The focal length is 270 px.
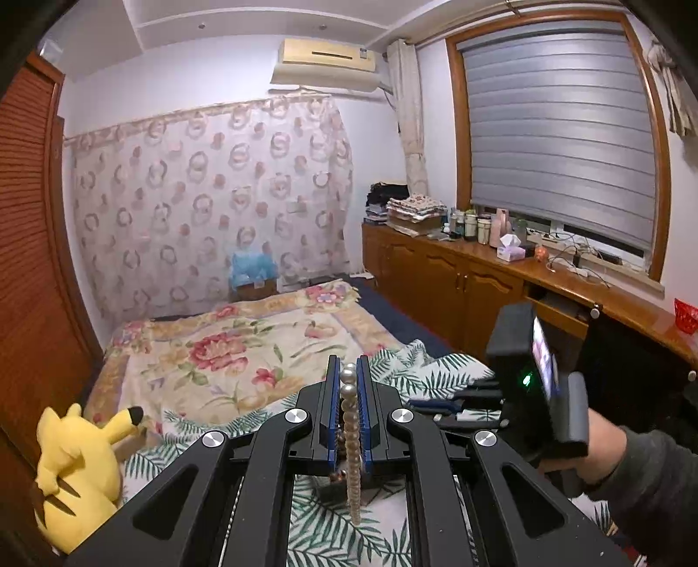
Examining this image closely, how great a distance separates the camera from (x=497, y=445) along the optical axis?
0.06 metres

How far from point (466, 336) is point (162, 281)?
2.17 m

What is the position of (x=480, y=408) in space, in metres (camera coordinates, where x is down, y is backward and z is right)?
(0.109, -0.225, 0.129)

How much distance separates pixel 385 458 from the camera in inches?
2.54

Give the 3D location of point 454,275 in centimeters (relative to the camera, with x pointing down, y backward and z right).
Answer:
(-12.5, -150.9, 62.9)

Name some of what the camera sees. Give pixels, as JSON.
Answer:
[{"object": "pearl necklace", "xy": [351, 436]}]

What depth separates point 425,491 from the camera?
48mm

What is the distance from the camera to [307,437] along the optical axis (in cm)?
7.3

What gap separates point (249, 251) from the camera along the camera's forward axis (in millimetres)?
1977

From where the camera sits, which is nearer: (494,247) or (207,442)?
(207,442)

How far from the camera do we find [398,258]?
197.0 cm

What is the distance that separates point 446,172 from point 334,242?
3.559ft

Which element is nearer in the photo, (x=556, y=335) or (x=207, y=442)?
(x=207, y=442)

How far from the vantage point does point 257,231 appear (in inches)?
77.04

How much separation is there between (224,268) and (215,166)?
794 mm

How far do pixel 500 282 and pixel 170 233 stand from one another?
2150 mm

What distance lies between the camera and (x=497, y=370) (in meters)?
0.14

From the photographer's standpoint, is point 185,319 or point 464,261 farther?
point 464,261
